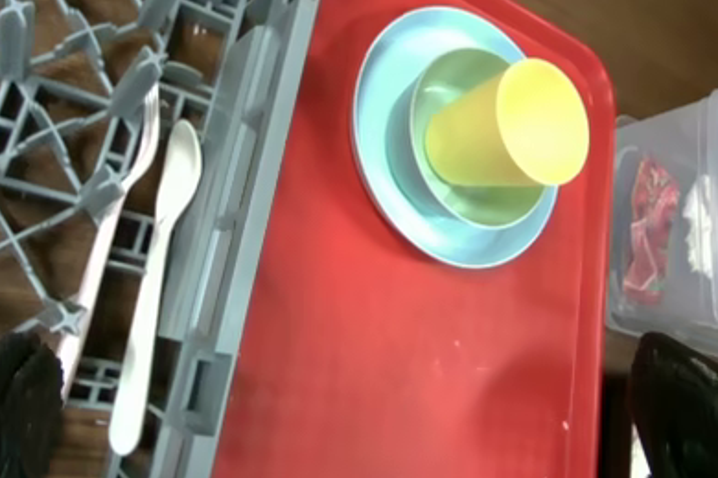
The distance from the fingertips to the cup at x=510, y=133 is 26.4 centimeters.
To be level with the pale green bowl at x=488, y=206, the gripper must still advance 27.0 centimeters.
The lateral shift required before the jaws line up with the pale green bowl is 9.6 centimeters to the right.
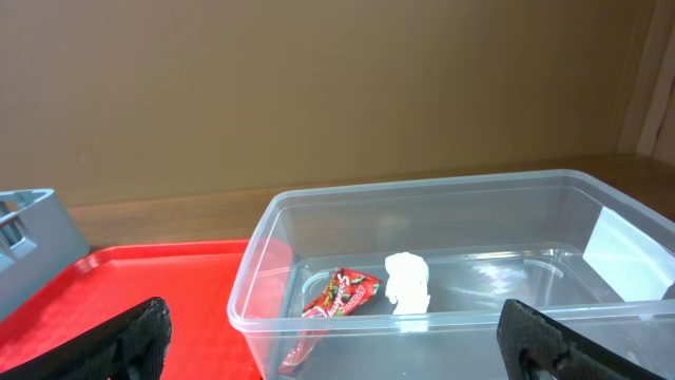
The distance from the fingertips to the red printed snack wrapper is 26.3 centimeters.
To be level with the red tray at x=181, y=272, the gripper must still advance 26.9 centimeters.
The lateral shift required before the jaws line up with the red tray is 19.2 centimeters to the left.
